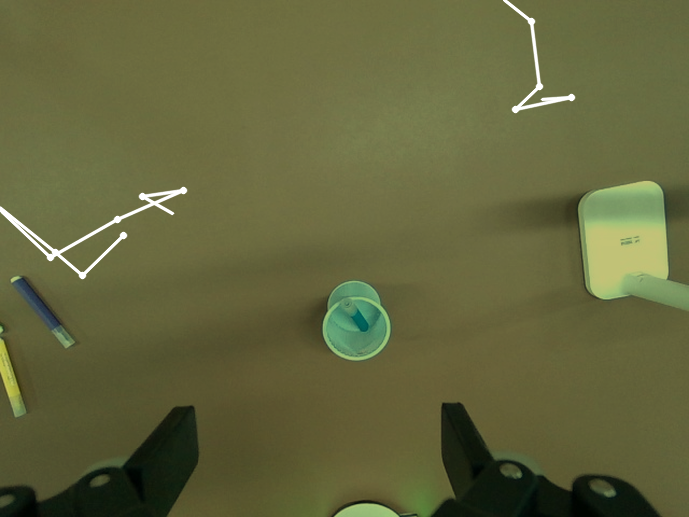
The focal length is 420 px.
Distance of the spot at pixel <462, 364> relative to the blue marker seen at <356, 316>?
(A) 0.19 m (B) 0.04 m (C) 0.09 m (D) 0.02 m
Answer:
A
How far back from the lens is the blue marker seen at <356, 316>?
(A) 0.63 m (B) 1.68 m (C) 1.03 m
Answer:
A
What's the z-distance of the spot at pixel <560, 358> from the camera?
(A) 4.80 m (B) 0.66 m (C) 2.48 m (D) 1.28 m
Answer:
B
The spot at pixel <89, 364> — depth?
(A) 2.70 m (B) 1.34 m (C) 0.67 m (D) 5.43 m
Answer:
C
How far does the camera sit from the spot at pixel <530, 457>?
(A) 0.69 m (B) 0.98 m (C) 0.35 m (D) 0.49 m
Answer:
A
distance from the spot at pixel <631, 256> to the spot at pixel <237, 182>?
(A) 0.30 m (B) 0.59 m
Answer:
B
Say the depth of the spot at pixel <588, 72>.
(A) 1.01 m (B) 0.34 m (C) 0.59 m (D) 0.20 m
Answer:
C
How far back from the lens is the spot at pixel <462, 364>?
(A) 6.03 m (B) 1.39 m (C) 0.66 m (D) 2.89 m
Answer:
C
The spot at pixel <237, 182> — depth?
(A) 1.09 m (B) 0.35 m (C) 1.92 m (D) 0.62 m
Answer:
D
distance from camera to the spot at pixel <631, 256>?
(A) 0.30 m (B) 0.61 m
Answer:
B
